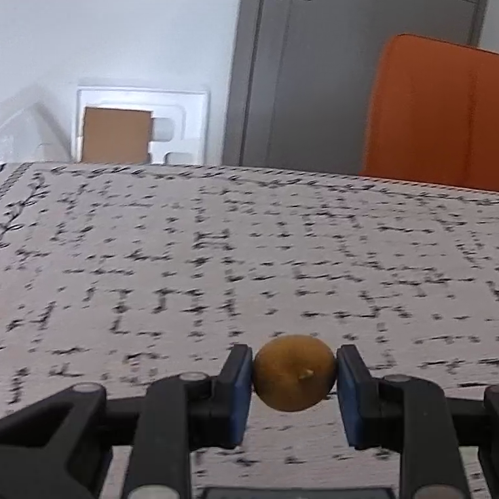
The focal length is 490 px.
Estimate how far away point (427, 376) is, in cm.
26.8
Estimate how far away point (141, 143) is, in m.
1.60
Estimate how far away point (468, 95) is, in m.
0.80
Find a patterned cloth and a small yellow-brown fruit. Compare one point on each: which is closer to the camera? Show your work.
Patterned cloth: at (125, 277), depth: about 30.4 cm
Small yellow-brown fruit: at (296, 369), depth: about 13.0 cm
Compare the depths: 13.0 < 30.4
Answer: small yellow-brown fruit
